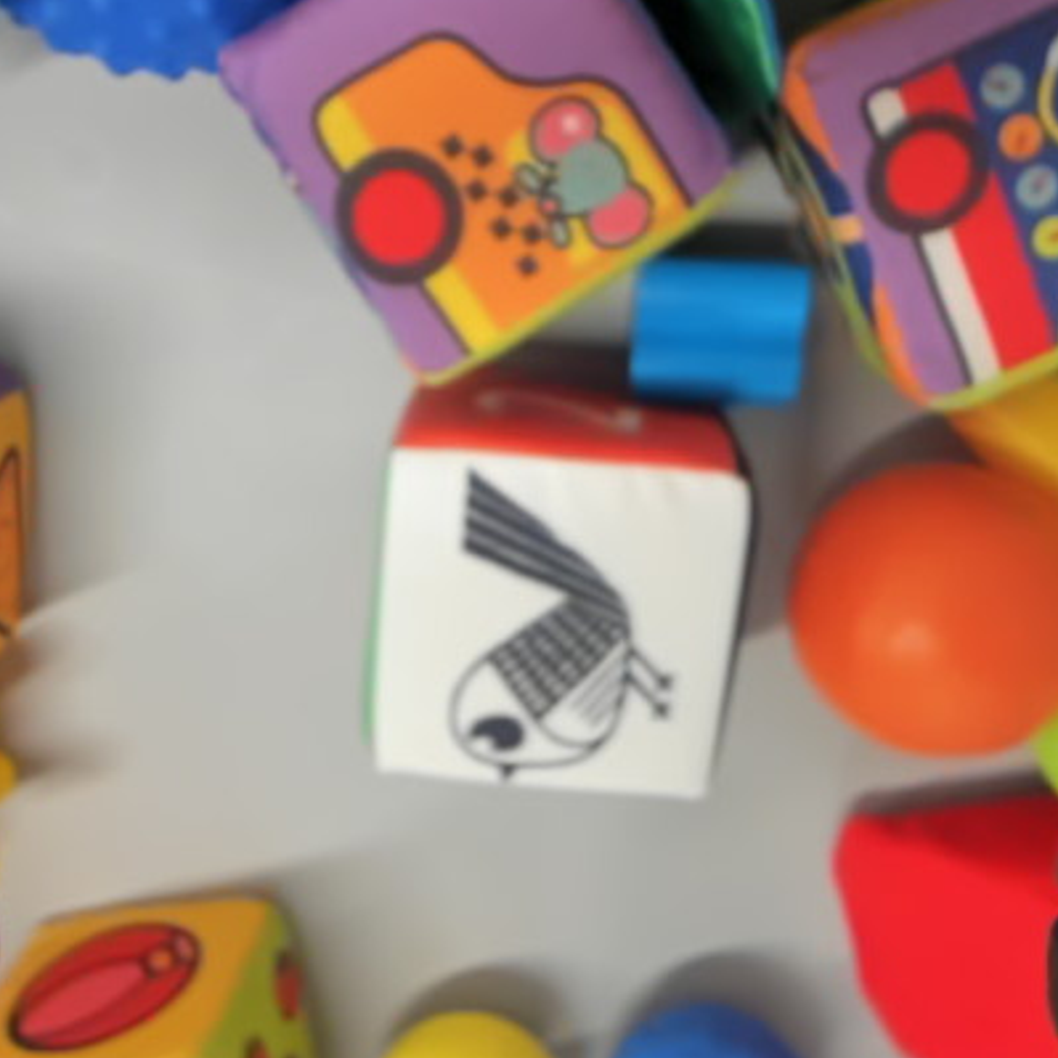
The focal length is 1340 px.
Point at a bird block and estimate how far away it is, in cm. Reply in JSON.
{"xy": [563, 563], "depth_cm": 28.8}
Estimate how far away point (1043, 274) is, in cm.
26.6
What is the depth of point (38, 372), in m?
0.360
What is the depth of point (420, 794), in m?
0.390
